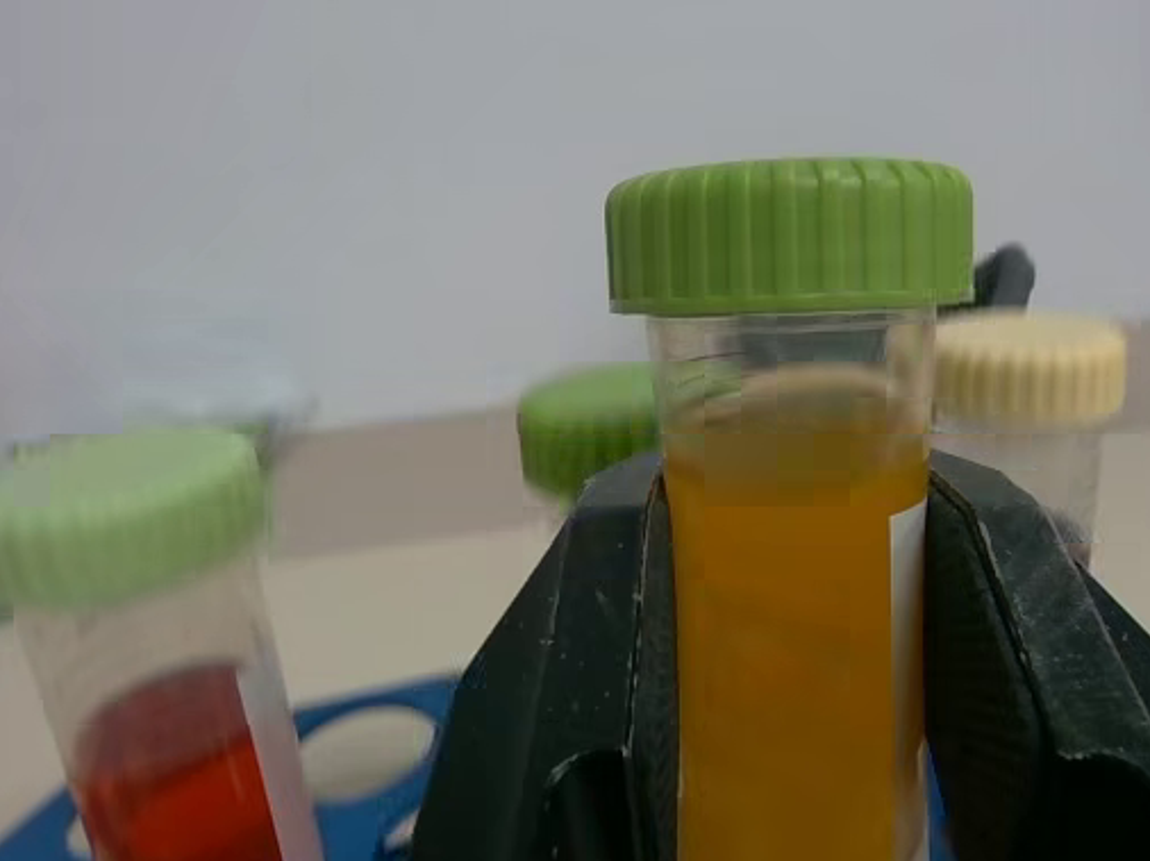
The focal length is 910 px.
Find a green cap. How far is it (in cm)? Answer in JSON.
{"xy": [773, 237], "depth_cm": 7.2}
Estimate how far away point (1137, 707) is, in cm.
6.2
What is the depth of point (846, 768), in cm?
8.1
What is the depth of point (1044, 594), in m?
0.070
